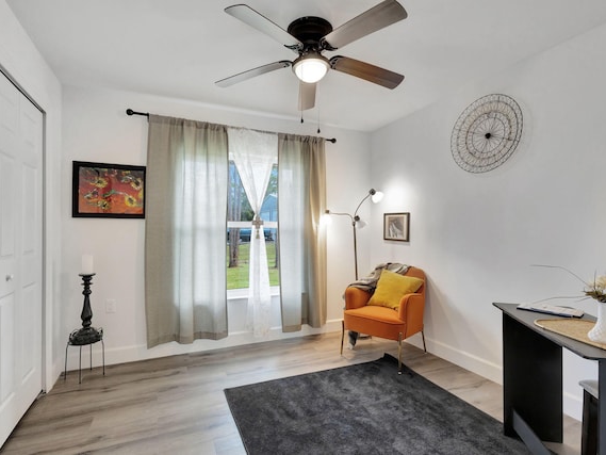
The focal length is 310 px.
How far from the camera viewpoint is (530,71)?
7.82 ft

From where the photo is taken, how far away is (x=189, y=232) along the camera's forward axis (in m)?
3.09

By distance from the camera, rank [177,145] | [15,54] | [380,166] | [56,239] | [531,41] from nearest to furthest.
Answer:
[15,54], [531,41], [56,239], [177,145], [380,166]

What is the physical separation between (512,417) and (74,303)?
345 cm

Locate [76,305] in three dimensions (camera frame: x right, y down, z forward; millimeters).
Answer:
(-2040, 699, 2740)

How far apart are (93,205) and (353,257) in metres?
2.90

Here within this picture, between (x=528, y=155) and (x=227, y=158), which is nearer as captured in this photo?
(x=528, y=155)

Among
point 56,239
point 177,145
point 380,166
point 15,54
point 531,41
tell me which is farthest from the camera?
point 380,166

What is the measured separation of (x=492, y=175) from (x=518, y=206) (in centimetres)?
34

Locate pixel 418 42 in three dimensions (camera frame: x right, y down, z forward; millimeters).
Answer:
(787, -1271, 2155)

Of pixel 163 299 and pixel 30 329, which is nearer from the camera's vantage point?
pixel 30 329

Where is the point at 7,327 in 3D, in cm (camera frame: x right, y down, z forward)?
(-176, 60, 180)

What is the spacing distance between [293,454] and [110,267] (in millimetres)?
2258

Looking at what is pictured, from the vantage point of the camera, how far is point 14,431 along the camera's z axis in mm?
1891

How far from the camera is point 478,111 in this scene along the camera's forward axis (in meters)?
2.76

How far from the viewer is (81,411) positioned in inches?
83.5

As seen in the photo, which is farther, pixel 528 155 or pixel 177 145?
pixel 177 145

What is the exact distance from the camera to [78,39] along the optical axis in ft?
6.86

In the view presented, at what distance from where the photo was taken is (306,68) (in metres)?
1.89

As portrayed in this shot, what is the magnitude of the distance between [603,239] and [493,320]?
100cm

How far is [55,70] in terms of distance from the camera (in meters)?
2.48

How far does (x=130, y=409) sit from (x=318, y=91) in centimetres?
299

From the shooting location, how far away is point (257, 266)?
11.2 feet
